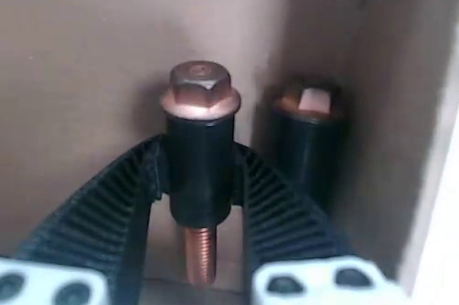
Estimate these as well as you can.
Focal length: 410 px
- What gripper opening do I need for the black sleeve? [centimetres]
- About 2.0 cm.
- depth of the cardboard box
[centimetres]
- About 13.2 cm.
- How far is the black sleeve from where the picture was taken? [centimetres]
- About 12.0 cm.
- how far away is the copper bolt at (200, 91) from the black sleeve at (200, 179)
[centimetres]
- About 2.8 cm.
